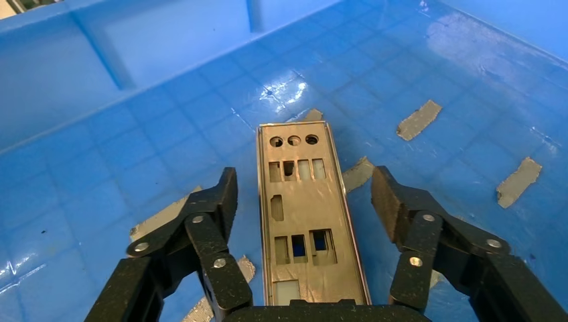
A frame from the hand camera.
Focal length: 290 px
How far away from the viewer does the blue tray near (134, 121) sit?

Roughly 199 mm.

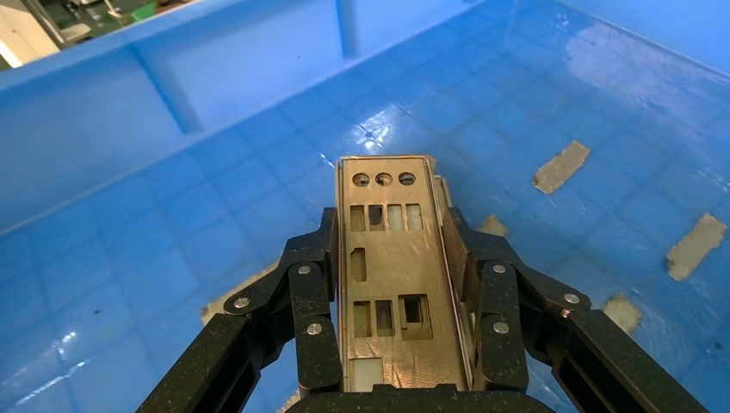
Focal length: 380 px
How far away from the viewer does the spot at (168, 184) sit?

Roughly 203 mm.

